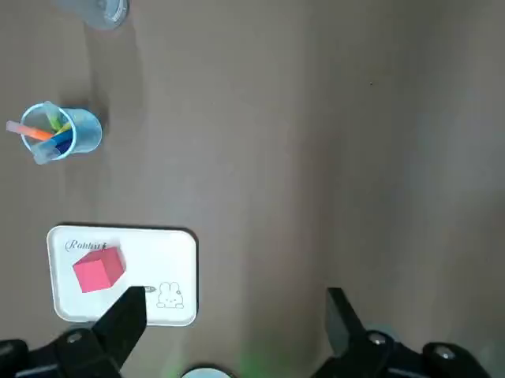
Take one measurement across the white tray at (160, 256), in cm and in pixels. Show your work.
Actual span: about 30.8 cm
Opposite edges: (50, 272), (196, 279)
Span in the image = sqrt((196 - 50)^2 + (279 - 272)^2) = 146 px
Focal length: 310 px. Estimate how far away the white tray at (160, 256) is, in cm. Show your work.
Distance = focal length * actual span / span in the image = 310 * 30.8 / 146 = 65.4 cm
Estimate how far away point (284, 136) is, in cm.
58.3
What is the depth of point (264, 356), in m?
0.690
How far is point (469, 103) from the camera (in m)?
0.571
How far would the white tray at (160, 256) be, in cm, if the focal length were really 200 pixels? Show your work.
Distance = focal length * actual span / span in the image = 200 * 30.8 / 146 = 42.2 cm
